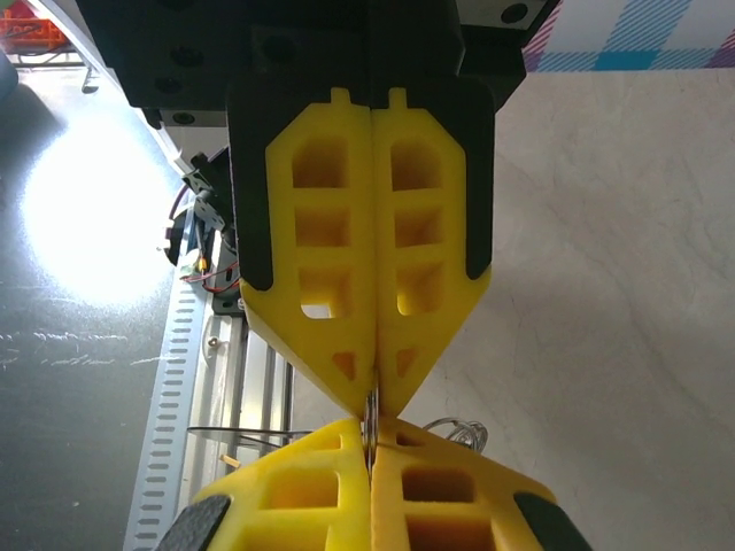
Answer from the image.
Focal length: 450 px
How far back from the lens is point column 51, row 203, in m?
0.543
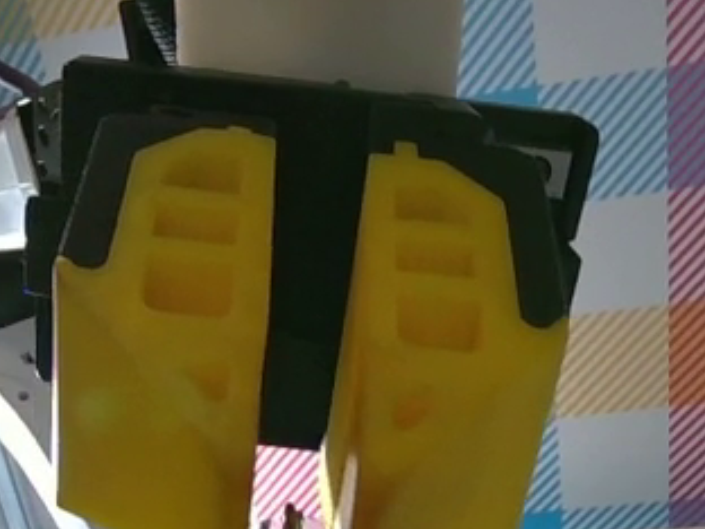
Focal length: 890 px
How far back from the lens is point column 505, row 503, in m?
0.104
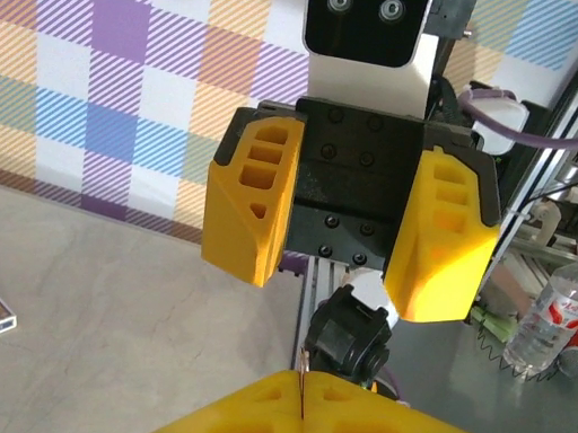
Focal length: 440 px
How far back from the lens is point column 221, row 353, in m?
0.568
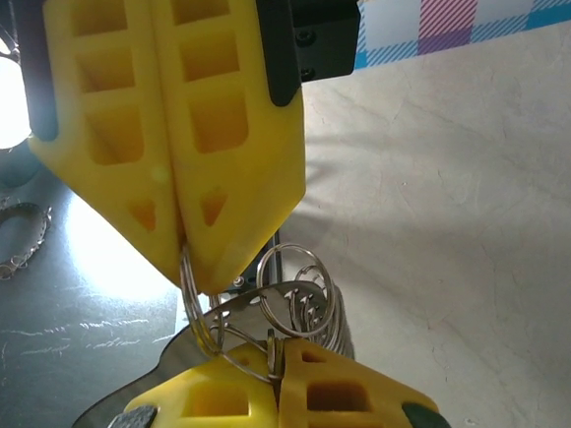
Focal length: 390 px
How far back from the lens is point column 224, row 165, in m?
0.067
